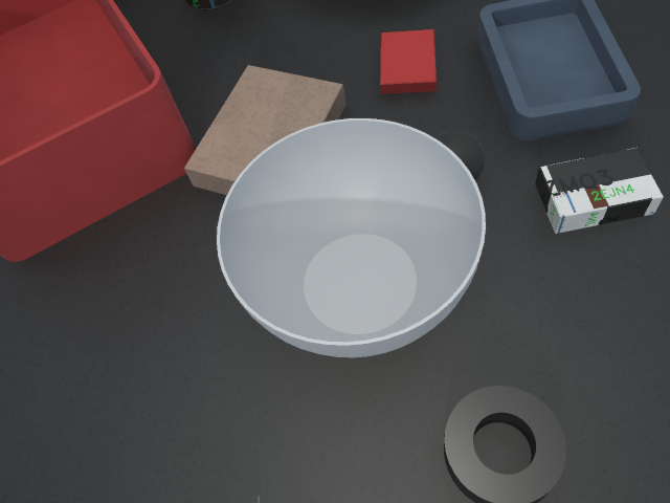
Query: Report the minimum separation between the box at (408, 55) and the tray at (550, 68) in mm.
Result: 35
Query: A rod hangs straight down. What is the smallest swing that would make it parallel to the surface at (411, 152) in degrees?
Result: 11
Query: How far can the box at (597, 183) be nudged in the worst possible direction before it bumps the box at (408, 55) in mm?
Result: 111
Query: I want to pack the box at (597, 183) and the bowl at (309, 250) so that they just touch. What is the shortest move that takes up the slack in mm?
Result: 69
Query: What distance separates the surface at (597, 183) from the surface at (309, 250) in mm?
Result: 188
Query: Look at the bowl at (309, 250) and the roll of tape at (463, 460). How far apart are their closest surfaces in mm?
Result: 41
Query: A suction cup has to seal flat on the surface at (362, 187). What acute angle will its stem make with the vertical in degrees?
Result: 58
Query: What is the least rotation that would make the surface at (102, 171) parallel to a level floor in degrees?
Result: 90
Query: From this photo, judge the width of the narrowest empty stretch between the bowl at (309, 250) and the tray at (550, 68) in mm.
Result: 96
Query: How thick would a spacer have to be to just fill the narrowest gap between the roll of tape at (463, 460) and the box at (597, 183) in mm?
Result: 115
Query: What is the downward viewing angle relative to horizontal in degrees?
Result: 58
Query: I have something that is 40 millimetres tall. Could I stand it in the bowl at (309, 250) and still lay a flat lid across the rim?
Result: Yes
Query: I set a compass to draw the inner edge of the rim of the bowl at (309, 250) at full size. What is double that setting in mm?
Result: 142
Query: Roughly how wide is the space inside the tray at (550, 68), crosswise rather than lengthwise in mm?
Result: 69
